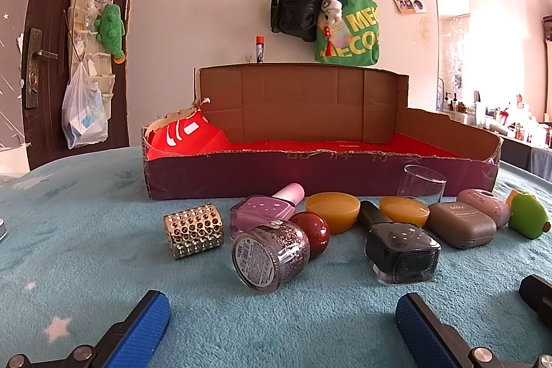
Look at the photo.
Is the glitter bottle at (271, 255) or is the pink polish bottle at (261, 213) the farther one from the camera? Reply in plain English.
Comparing the pink polish bottle at (261, 213) and the glitter bottle at (271, 255), the more distant object is the pink polish bottle.
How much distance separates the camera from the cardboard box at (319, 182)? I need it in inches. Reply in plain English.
The distance between the lens and the cardboard box at (319, 182) is 8.7in.
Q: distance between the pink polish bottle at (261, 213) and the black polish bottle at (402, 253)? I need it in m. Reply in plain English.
Measured point to point, the pink polish bottle at (261, 213) and the black polish bottle at (402, 253) are 0.083m apart.
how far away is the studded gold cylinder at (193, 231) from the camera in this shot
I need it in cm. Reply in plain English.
The studded gold cylinder at (193, 231) has a depth from the camera of 14.0cm.
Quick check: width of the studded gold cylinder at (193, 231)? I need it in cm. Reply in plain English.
A gripper closing on the studded gold cylinder at (193, 231) needs an opening of about 3.1cm.
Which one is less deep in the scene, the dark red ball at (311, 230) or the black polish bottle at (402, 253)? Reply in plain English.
Comparing the dark red ball at (311, 230) with the black polish bottle at (402, 253), the nearer to the camera is the black polish bottle.
